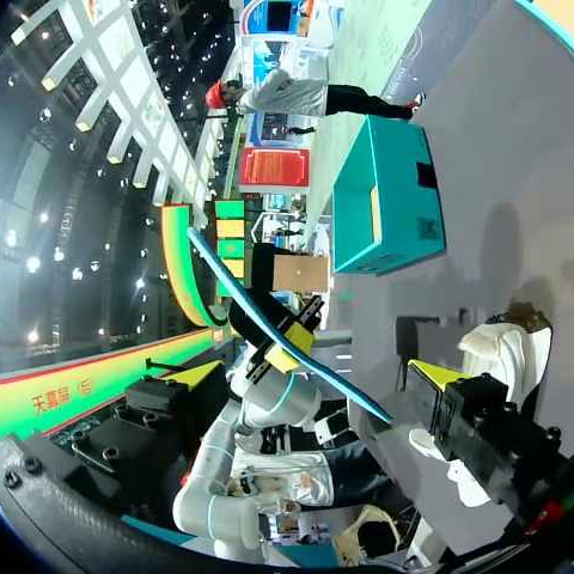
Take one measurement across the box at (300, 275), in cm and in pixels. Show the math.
Actual span ≈ 74.8 cm
Endpoints: (300, 292), (302, 256)
Apparent span = sqrt((302 - 300)^2 + (292 - 256)^2) = 36 px
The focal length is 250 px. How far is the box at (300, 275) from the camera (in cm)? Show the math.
Depth = focal length * actual span / apparent span = 250 * 74.8 / 36 = 519.4 cm
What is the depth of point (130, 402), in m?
0.062
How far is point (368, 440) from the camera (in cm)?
74.0
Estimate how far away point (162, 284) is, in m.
6.814
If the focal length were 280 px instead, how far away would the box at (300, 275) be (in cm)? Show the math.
Depth = focal length * actual span / apparent span = 280 * 74.8 / 36 = 581.8 cm
